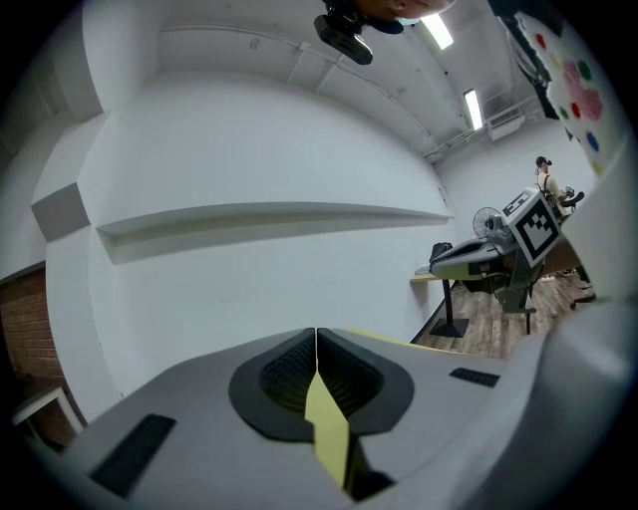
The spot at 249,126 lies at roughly 69.0 centimetres from the camera.
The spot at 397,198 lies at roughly 127.0 centimetres from the camera.
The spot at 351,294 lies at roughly 99.1 centimetres from the camera.
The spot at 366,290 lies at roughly 106.0 centimetres from the camera.
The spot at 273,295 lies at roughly 76.2 centimetres from the camera.
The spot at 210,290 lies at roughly 62.6 centimetres from the camera.
